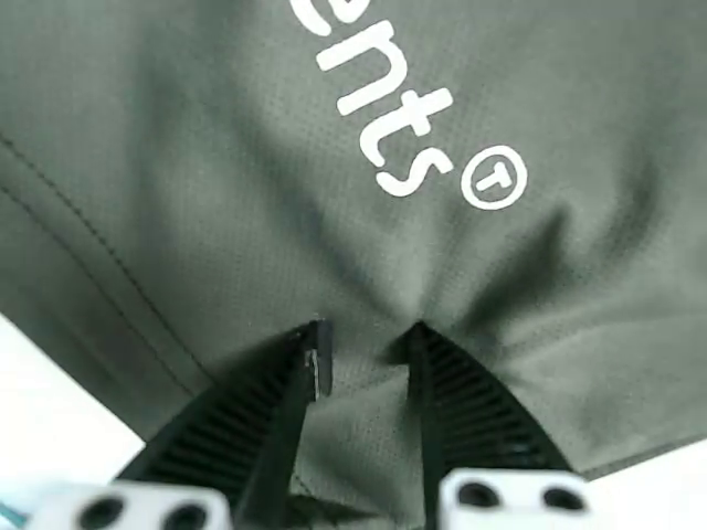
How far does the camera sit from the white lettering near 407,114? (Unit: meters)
0.097 meters
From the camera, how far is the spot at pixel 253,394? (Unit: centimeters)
9.9 centimeters
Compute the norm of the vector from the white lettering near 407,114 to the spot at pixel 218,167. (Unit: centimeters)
3.8 centimeters
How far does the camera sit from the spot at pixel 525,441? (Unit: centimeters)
8.7 centimeters
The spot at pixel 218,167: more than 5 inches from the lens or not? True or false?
false
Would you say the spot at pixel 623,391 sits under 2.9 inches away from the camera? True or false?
false
